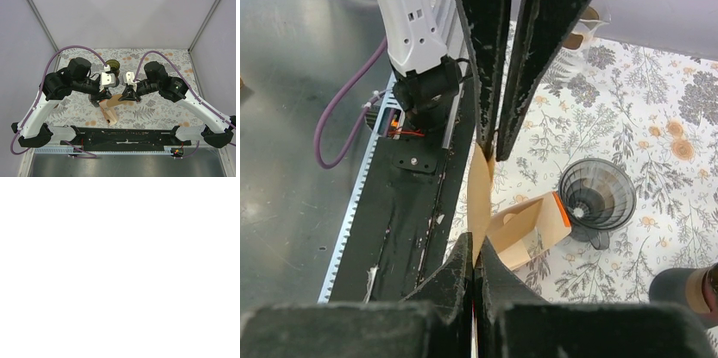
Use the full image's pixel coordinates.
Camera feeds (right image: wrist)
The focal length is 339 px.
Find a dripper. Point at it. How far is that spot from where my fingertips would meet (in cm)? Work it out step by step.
Where the fingertips would meet: pixel (473, 241), depth ≈ 14.9 cm
Dripper: pixel (598, 195), depth ≈ 50.2 cm
Forward = object depth − fingertip depth = 50.2 − 14.9 = 35.3 cm
Right of the fingertips ≈ 18.1 cm
Down from the fingertips ≈ -2.8 cm
Total distance = √(forward² + right² + down²) = √(35.3² + 18.1² + (-2.8)²) = 39.8 cm
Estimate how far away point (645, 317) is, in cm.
3.3
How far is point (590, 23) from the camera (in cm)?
51.7
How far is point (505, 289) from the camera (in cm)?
8.6
